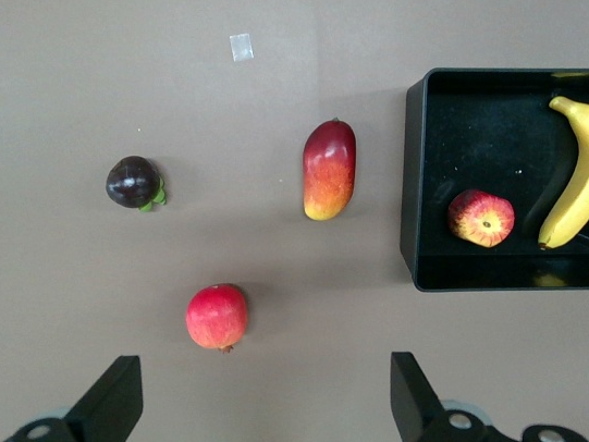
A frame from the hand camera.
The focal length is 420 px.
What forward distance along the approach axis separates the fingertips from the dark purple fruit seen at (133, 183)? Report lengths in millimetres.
331 mm

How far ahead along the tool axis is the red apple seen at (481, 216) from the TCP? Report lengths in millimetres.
331 mm

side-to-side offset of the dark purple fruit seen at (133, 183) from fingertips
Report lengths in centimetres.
17.8 cm to the left

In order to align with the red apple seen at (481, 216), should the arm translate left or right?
right

